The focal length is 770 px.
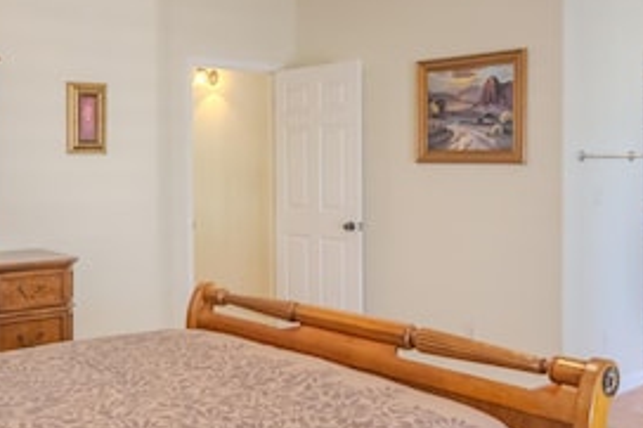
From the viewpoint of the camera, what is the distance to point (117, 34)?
13.8 feet

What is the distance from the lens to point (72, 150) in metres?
4.03

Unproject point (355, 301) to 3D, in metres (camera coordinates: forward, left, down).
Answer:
(5.19, -0.19, 0.56)

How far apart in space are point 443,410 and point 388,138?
11.0ft

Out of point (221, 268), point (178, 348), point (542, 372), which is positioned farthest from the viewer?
point (221, 268)

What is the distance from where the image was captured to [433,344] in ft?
7.04

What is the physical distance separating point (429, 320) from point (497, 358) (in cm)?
297

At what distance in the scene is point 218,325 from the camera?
2.87 m

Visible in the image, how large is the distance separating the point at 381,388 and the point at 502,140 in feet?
9.32

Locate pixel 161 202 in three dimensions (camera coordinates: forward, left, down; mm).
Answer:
(4625, 990, -73)

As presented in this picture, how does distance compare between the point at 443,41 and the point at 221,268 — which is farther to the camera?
the point at 221,268

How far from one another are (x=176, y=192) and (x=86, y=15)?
1.30 m

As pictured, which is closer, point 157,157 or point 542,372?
point 542,372

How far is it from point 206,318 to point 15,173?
62.9 inches

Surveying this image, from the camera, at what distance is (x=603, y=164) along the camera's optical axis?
4.72 metres

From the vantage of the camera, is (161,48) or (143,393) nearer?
(143,393)

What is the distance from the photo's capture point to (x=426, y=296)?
5.01m

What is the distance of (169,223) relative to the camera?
4764 mm

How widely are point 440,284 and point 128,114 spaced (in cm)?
216

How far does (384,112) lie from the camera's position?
5.17m

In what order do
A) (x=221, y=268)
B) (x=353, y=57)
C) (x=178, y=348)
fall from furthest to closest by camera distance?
(x=221, y=268), (x=353, y=57), (x=178, y=348)

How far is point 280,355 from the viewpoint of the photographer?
235 cm

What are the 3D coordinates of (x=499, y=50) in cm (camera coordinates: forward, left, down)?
(459, -97, -94)
